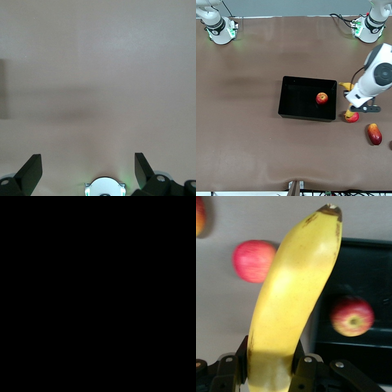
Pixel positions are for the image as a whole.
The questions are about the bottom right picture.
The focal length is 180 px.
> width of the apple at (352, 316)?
7.7 centimetres
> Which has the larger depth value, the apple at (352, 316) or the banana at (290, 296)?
the apple
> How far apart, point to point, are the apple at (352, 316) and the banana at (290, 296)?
23.2 centimetres
